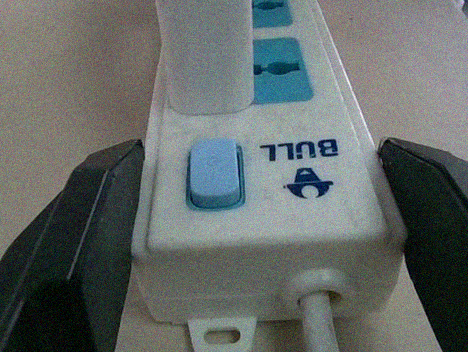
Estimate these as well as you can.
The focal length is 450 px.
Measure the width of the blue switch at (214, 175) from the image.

1.2 cm

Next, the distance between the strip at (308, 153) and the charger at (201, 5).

4.3 cm

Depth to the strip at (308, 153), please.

10.8 cm

